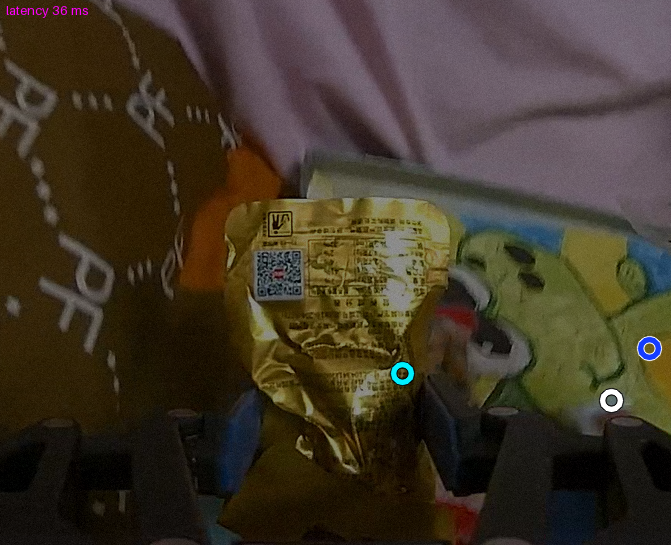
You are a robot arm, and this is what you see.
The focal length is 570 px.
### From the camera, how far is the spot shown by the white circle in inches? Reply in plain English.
The spot shown by the white circle sits about 12 in away.

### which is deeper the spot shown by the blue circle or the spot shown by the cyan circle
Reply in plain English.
That's the spot shown by the blue circle.

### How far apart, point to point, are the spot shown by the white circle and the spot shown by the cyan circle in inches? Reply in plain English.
Just about 9 in.

